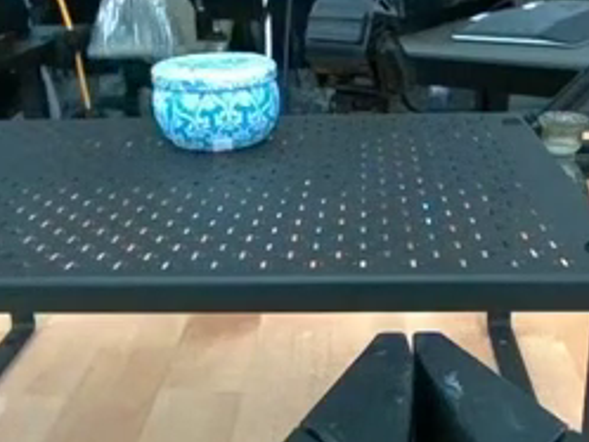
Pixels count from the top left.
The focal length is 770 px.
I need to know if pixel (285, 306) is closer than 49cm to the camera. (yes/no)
yes
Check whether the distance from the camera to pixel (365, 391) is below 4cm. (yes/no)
no
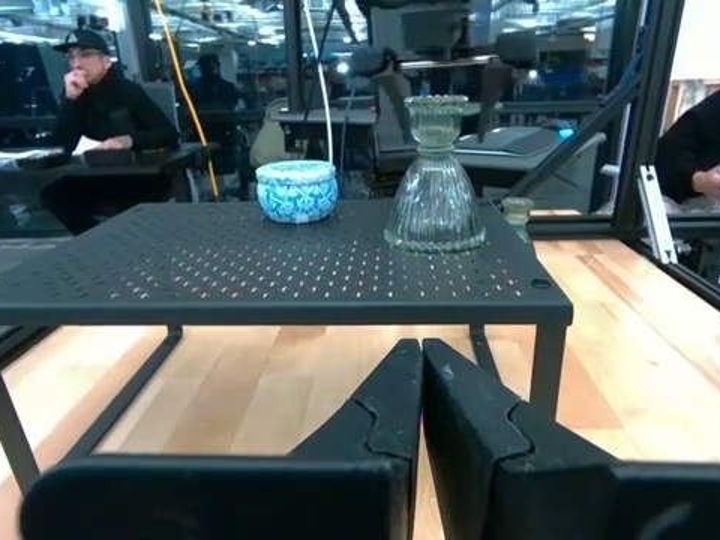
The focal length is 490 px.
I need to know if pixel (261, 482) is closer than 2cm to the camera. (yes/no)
no
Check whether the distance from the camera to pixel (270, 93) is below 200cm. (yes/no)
no
